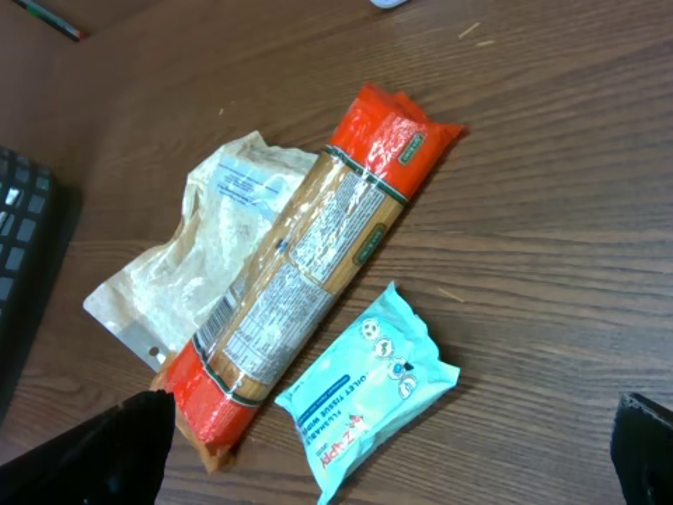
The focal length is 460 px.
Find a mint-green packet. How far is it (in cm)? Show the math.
Location: (376, 378)
Edge pixels: (304, 444), (427, 329)
Size in pixels = √((427 − 304)² + (444 − 329)²) = 168 px
Real size ≈ 10.7 cm
Distance = focal length × real size / size in pixels = 460 × 10.7 / 168 = 29.3 cm
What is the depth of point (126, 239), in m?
0.526
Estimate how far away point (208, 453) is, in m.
0.330
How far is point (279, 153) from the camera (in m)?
0.414
